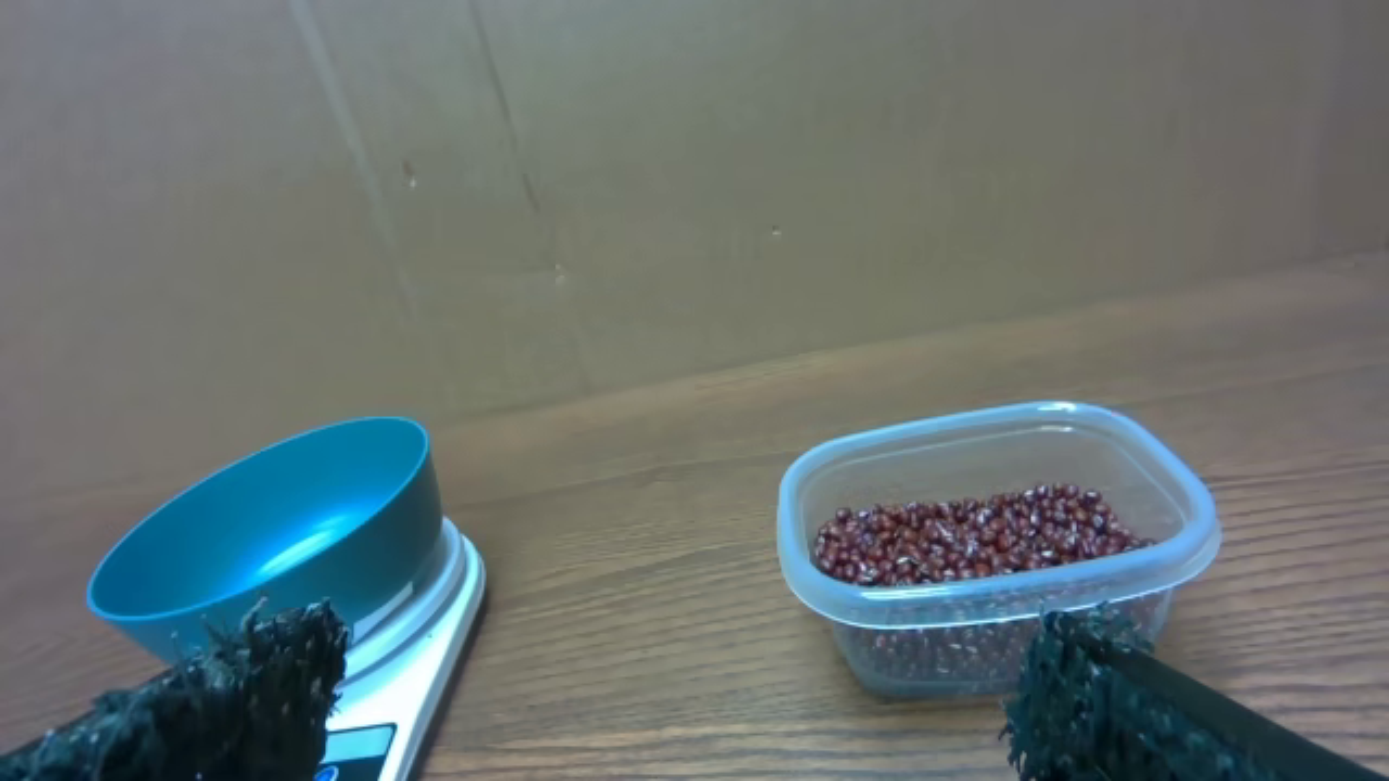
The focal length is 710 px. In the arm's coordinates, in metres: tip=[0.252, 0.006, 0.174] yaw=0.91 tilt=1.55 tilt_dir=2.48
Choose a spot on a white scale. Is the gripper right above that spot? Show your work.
White scale: pixel (406, 641)
Going straight down, the gripper lands: below the picture
Gap right in the picture: about -0.183 m
Gap up in the picture: about 0.192 m
Picture right, in the arm's axes = (cos(yaw), sin(yaw)) = (cos(0.91), sin(0.91)) = (0.614, 0.790)
Picture up, in the arm's axes = (-sin(yaw), cos(yaw)) = (-0.790, 0.614)
Move = gap right * picture right + gap up * picture up = -0.183 * (0.614, 0.790) + 0.192 * (-0.790, 0.614) = (-0.264, -0.027) m
Goal = tip + move = (0.252, 0.006) + (-0.264, -0.027) = (-0.012, -0.021) m
Distance to move = sqrt((-0.264)^2 + (-0.027)^2) = 0.265 m
Lined up (within 0.02 m)? 0.265 >= 0.02, so no
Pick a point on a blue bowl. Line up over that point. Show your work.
Blue bowl: pixel (307, 523)
Going straight down, the gripper lands: below the picture
Gap right in the picture: about -0.275 m
Gap up in the picture: about 0.283 m
Picture right, in the arm's axes = (cos(yaw), sin(yaw)) = (cos(0.91), sin(0.91)) = (0.614, 0.790)
Picture up, in the arm's axes = (-sin(yaw), cos(yaw)) = (-0.790, 0.614)
Move = gap right * picture right + gap up * picture up = -0.275 * (0.614, 0.790) + 0.283 * (-0.790, 0.614) = (-0.392, -0.043) m
Goal = tip + move = (0.252, 0.006) + (-0.392, -0.043) = (-0.140, -0.037) m
Distance to move = sqrt((-0.392)^2 + (-0.043)^2) = 0.394 m
Lined up to begin with (within 0.02 m)? 0.394 >= 0.02, so no
